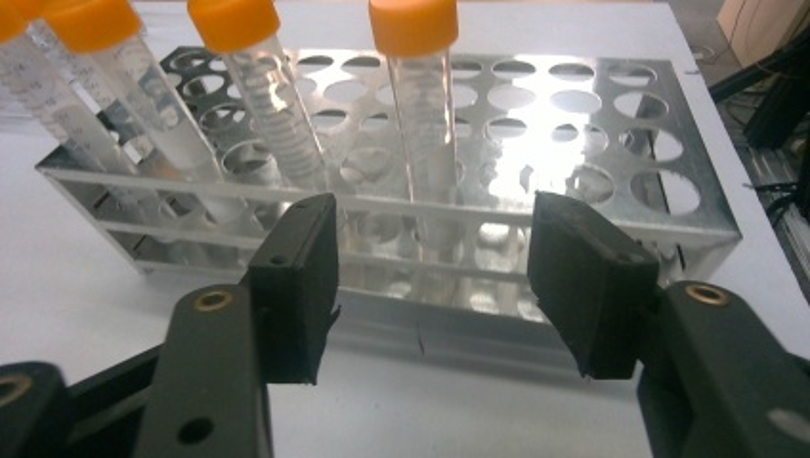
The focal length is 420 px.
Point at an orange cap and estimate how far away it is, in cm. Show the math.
Location: (234, 23)
Opposite edges: (197, 26), (277, 26)
Apparent size = 277 - 197 = 80 px
Physical size: about 1.9 cm
Depth = focal length * physical size / apparent size = 420 * 1.9 / 80 = 10.0 cm
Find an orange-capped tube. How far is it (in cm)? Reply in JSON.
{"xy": [415, 23], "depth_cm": 9.3}
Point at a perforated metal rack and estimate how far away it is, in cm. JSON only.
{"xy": [575, 126], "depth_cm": 14.9}
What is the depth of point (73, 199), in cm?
17.4
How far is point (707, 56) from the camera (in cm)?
158.7
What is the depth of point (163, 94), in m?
0.13
